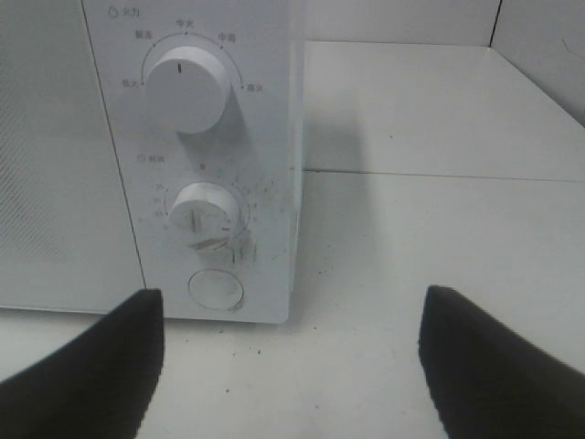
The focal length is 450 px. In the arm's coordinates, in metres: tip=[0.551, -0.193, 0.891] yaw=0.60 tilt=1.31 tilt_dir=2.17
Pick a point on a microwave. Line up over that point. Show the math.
Microwave: at (151, 114)
Going straight down, the gripper lands: below the image
Error right in the image ≈ -0.069 m
Error up in the image ≈ 0.135 m
Image right, in the arm's axes = (cos(yaw), sin(yaw)) = (cos(0.60), sin(0.60)) = (0.825, 0.565)
Image up, in the arm's axes = (-sin(yaw), cos(yaw)) = (-0.565, 0.825)
Move = error right · image right + error up · image up = -0.069 · (0.825, 0.565) + 0.135 · (-0.565, 0.825) = (-0.133, 0.072) m
New position = tip + move = (0.551, -0.193) + (-0.133, 0.072) = (0.418, -0.121) m
Length of the move = √((-0.133)² + 0.072²) = 0.151 m
Lined up already (within 0.02 m)? 0.151 ≥ 0.02, so no
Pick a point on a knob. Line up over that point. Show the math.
Knob: at (187, 86)
Going straight down, the gripper lands: below the image
Error right in the image ≈ -0.045 m
Error up in the image ≈ 0.118 m
Image right, in the arm's axes = (cos(yaw), sin(yaw)) = (cos(0.60), sin(0.60)) = (0.825, 0.565)
Image up, in the arm's axes = (-sin(yaw), cos(yaw)) = (-0.565, 0.825)
Move = error right · image right + error up · image up = -0.045 · (0.825, 0.565) + 0.118 · (-0.565, 0.825) = (-0.104, 0.072) m
New position = tip + move = (0.551, -0.193) + (-0.104, 0.072) = (0.447, -0.121) m
Length of the move = √((-0.104)² + 0.072²) = 0.126 m
Lined up already (within 0.02 m)? 0.126 ≥ 0.02, so no
